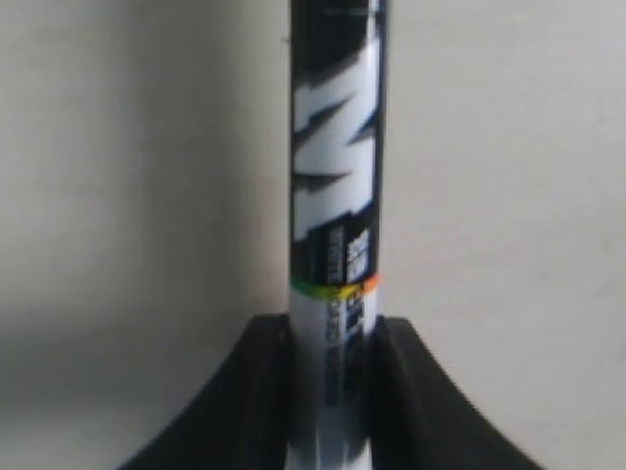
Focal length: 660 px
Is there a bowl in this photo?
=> No, there isn't one.
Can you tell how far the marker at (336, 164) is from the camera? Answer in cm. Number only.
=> 8.8
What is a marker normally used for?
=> It is normally used for writing or drawing.
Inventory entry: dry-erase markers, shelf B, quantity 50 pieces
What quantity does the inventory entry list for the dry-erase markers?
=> The entry lists 50 pieces.
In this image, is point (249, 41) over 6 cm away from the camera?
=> Yep.
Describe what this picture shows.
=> A blurry close-up shows a black and white marker-like cylinder with a thin multicoloured band, upright in the frame between two dark gripper fingers over a plain pale surface.
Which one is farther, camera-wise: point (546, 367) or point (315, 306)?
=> point (546, 367)
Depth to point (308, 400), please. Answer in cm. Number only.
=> 10.4
